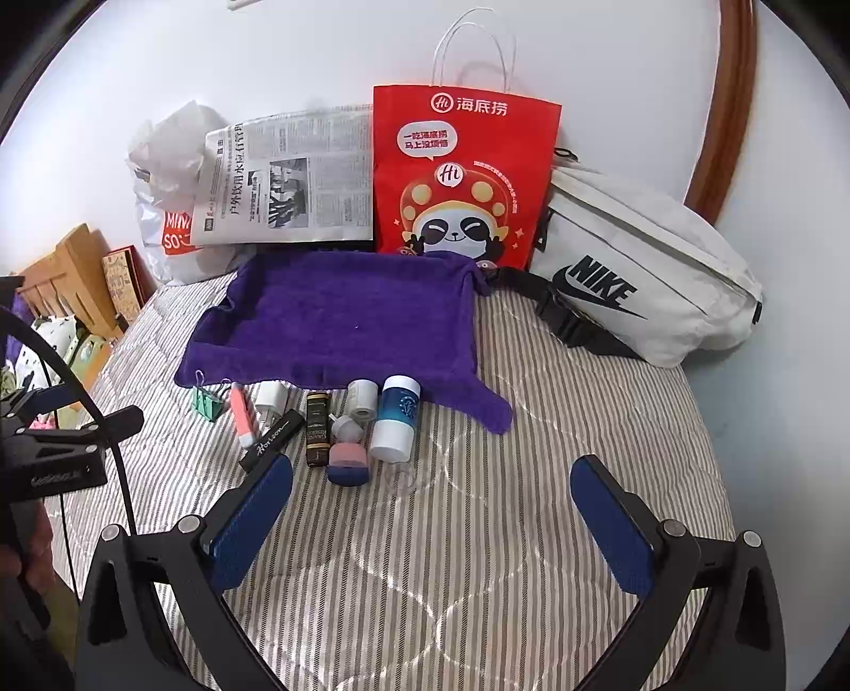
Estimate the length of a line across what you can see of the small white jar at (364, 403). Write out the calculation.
True size ≈ 3.1 cm
Endpoints: (345, 399), (377, 406)
Size in pixels = √((377 − 345)² + (406 − 399)²) = 33 px
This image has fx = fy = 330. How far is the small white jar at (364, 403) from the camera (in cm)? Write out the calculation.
Distance from the camera = focal length × true size ÷ size in pixels = 330 × 3.1 ÷ 33 = 31.0 cm
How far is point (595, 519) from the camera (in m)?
0.085
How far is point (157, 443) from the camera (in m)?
0.268
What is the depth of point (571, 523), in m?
0.249
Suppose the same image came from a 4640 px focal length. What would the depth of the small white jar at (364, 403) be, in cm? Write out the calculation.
Distance from the camera = focal length × true size ÷ size in pixels = 4640 × 3.1 ÷ 33 = 435.9 cm
